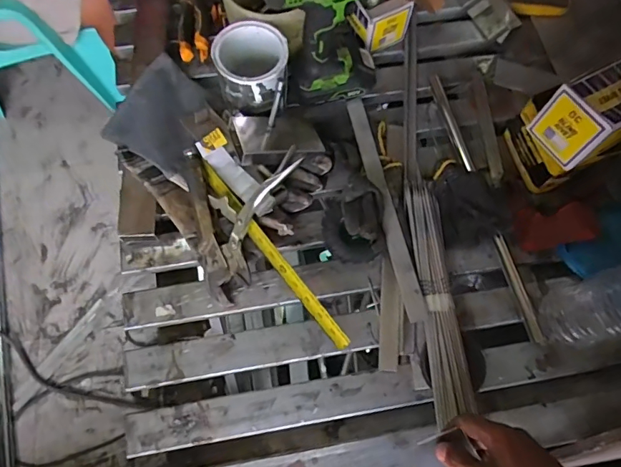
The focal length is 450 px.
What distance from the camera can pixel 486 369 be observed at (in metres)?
0.58

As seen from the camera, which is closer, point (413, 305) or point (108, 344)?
point (413, 305)

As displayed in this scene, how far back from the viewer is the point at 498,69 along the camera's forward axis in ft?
2.33

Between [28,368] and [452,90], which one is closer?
[452,90]

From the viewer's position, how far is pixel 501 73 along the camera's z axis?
0.71 metres

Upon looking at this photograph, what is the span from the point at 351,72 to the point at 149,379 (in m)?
0.51

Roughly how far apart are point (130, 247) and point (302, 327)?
0.26 meters

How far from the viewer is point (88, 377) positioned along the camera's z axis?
1.42 meters

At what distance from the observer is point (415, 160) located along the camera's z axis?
669 mm

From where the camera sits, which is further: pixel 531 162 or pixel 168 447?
pixel 531 162

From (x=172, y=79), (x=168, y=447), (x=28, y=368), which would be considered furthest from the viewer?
(x=28, y=368)

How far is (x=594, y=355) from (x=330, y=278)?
1.208 ft

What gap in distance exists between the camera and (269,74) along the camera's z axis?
0.60 metres

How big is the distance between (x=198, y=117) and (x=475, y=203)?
41.2 centimetres

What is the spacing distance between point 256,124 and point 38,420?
48.49 inches

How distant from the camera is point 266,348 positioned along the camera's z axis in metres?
0.58

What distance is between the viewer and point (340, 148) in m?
0.66

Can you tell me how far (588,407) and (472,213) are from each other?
27.7 centimetres

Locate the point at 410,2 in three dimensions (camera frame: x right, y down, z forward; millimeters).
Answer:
(150, -346, 673)

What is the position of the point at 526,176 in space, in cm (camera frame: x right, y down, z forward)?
(31.7, -8.4, 66.0)

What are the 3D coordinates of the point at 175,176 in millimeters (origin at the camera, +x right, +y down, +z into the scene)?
(-190, -80, 633)

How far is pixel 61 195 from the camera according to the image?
5.169ft

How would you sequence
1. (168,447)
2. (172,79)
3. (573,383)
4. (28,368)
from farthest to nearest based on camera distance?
(28,368) → (172,79) → (573,383) → (168,447)
